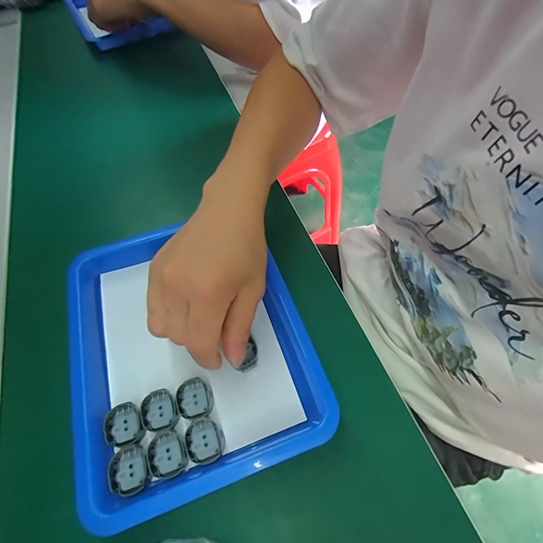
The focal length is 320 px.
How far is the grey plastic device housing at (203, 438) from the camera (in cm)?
22.7
